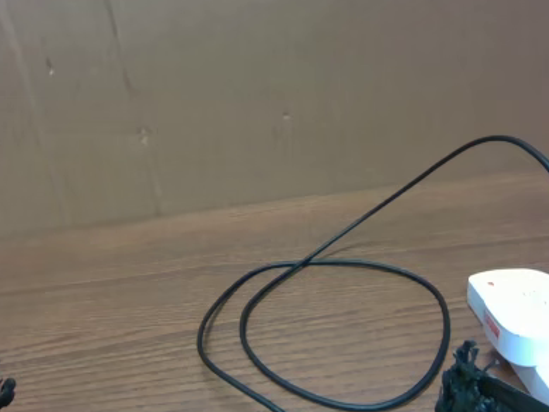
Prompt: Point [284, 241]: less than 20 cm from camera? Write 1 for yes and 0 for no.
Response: 0

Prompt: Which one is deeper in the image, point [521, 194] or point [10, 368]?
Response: Point [521, 194].

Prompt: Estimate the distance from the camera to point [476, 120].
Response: Approx. 60.2 cm.

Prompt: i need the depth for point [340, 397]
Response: Approx. 31.8 cm.

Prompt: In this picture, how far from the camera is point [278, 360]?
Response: Approx. 35.7 cm.

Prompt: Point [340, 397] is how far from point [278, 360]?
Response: Approx. 5.8 cm.

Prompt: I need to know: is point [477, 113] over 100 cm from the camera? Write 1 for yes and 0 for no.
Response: 0

